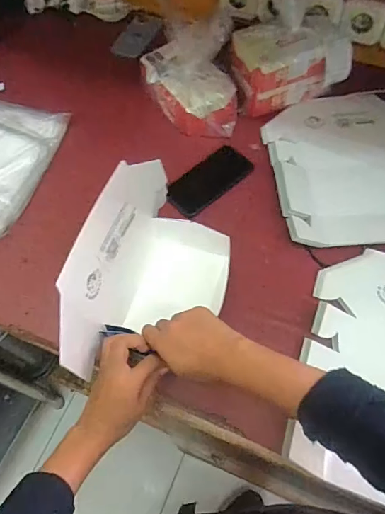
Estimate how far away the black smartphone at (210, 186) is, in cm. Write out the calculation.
Edge pixels: (174, 207), (242, 154)
Actual span parallel to the image plane: about 15.4 cm
Span in pixels = sqrt((242 - 174)^2 + (207 - 154)^2) = 86 px
Focal length: about 410 px
Depth = focal length * actual span / span in pixels = 410 * 15.4 / 86 = 73.4 cm
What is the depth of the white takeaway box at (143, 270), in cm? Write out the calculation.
Edge pixels: (159, 160), (85, 380)
Actual span parallel to the image plane: about 28.8 cm
Span in pixels = sqrt((159 - 85)^2 + (380 - 160)^2) = 232 px
Depth = focal length * actual span / span in pixels = 410 * 28.8 / 232 = 50.9 cm
